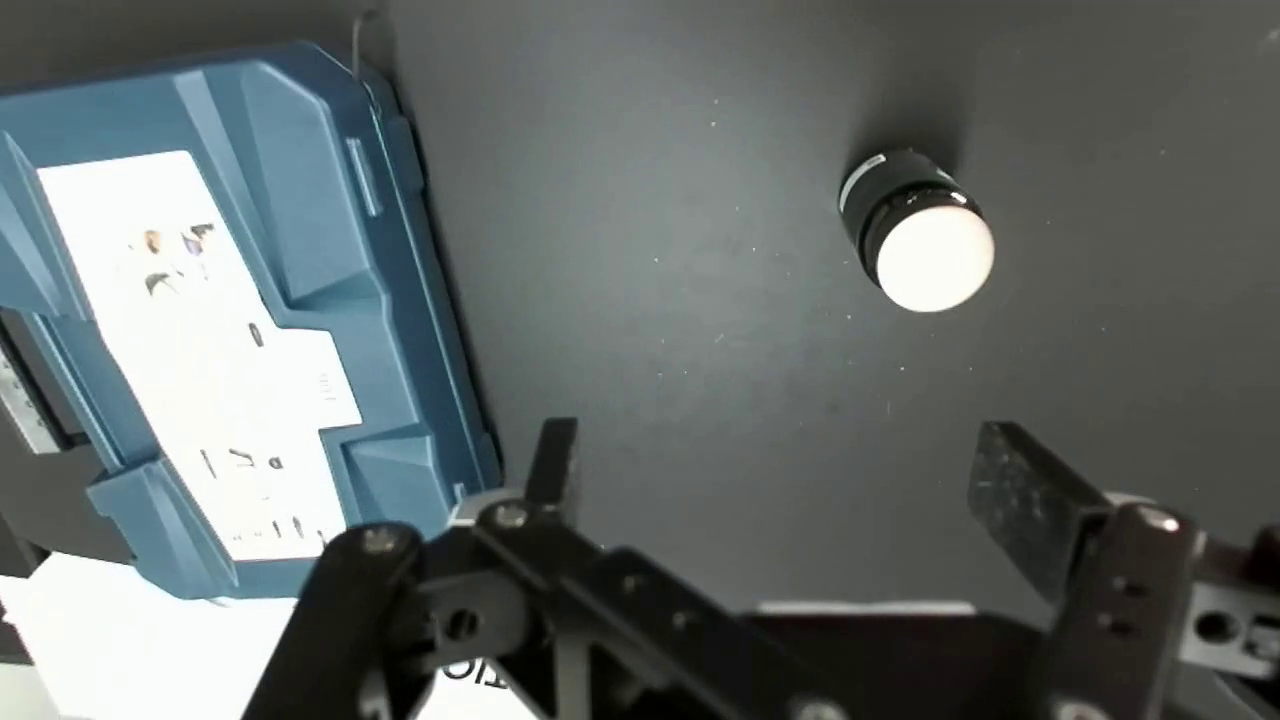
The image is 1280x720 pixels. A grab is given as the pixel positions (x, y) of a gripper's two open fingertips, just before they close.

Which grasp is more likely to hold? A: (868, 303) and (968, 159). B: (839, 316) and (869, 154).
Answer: A

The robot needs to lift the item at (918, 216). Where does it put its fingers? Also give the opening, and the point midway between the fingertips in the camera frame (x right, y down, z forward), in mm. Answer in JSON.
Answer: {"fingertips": [[849, 282], [987, 189]], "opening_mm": 81, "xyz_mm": [142, -66, 384]}

